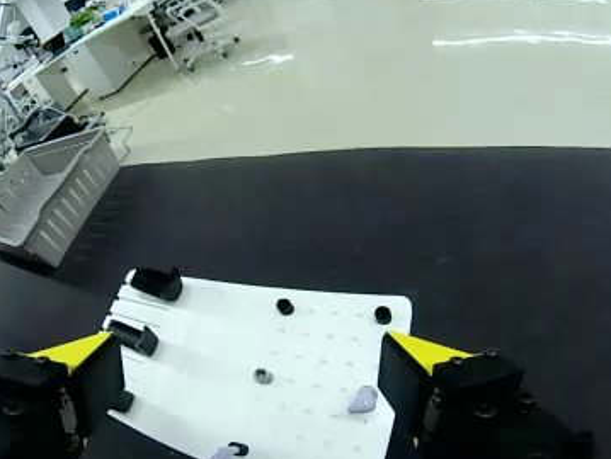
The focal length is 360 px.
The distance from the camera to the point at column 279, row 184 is 40.1 cm.
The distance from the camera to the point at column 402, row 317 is 26.0 cm.
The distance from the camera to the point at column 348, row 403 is 23.0 cm.
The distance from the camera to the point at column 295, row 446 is 22.0 cm.
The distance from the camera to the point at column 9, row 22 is 162.0 cm.
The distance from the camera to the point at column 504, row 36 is 184.6 cm.
